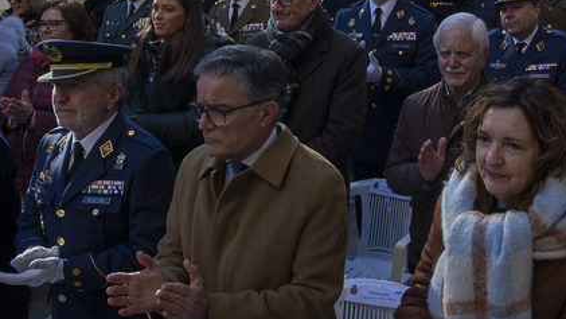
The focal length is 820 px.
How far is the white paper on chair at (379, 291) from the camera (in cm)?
303.1
